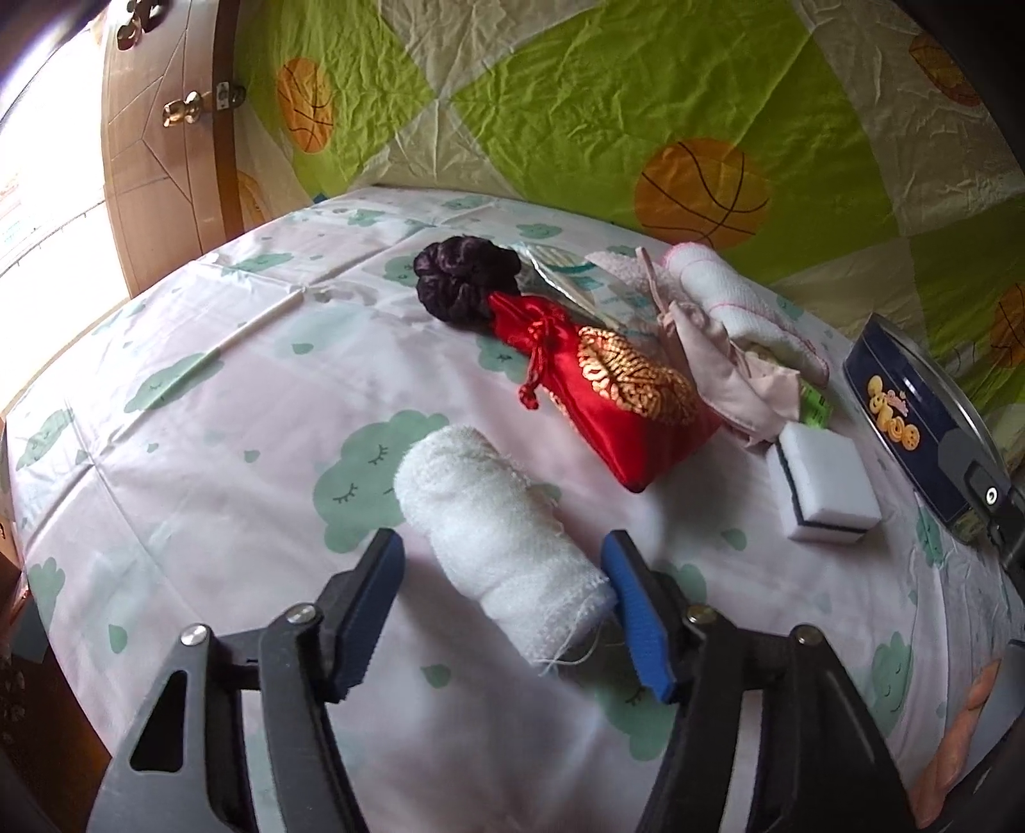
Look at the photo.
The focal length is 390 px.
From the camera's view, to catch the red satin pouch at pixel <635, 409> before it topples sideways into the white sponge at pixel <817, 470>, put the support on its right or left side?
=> right
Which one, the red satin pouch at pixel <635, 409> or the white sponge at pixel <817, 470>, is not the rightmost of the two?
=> the red satin pouch
